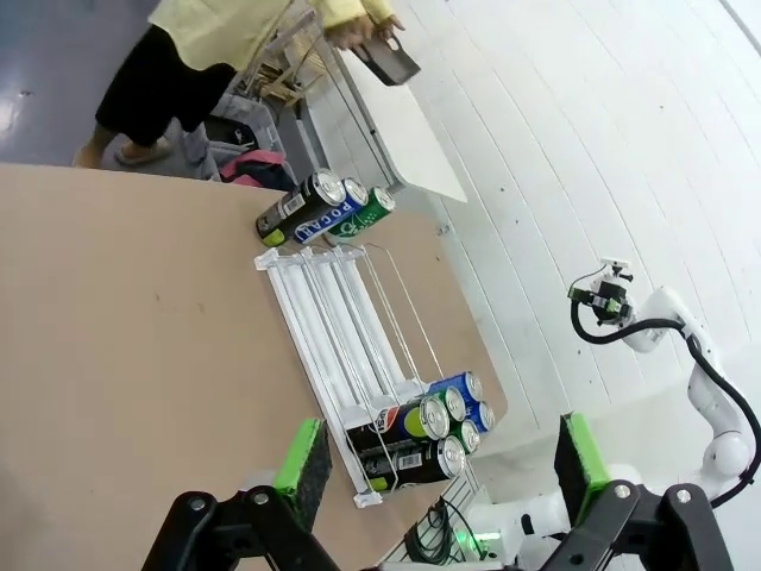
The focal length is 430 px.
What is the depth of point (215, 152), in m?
1.670
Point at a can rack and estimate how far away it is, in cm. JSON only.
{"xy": [345, 347], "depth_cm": 65.7}
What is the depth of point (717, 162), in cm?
149.0
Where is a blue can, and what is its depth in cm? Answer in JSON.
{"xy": [358, 195], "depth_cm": 62.6}
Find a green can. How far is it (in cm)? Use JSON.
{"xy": [382, 202], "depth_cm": 68.3}
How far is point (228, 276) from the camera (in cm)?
53.6
